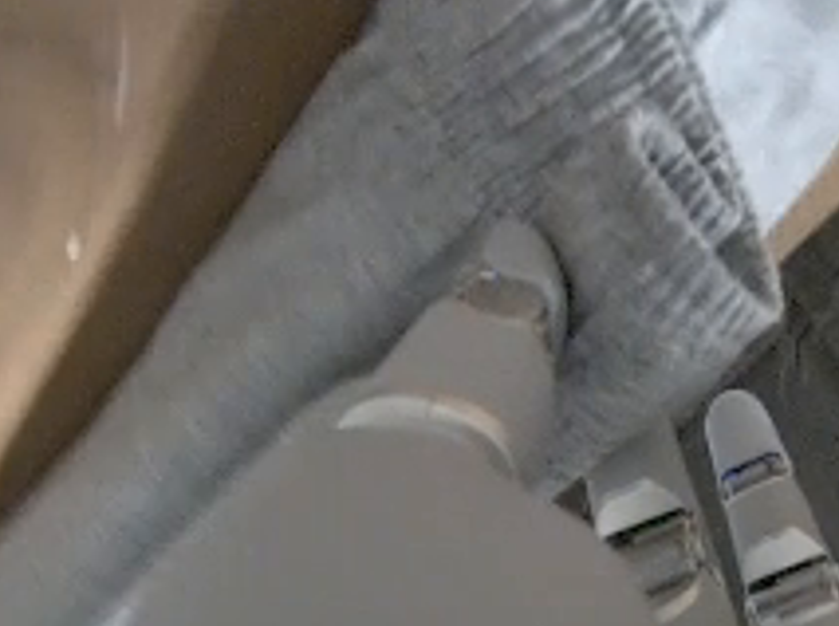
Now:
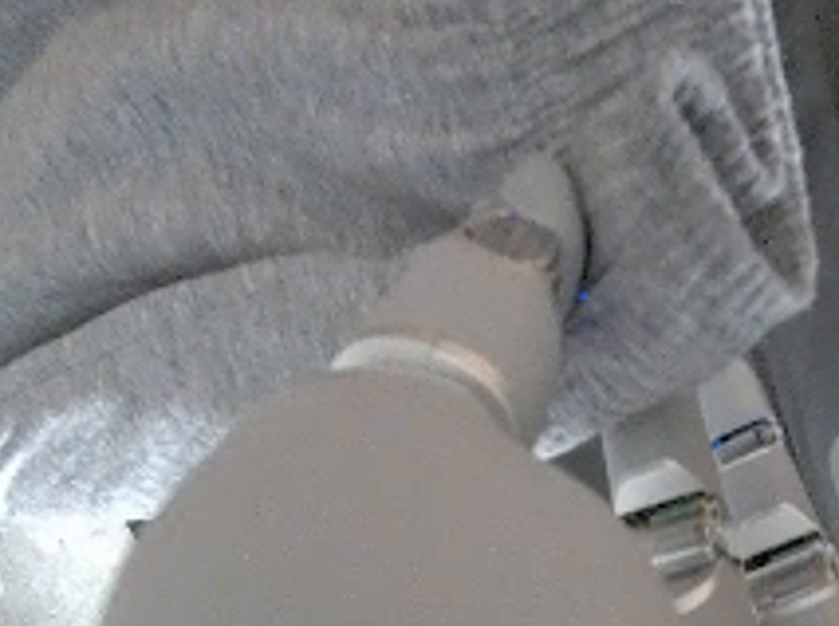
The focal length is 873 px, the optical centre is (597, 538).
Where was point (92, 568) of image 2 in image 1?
out of view
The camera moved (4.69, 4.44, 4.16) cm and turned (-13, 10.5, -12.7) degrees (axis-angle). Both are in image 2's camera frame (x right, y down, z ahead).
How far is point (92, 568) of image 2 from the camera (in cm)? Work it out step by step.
Same point in image 1: out of view, so can't triangulate
Depth by eye ≈ 111.9 cm
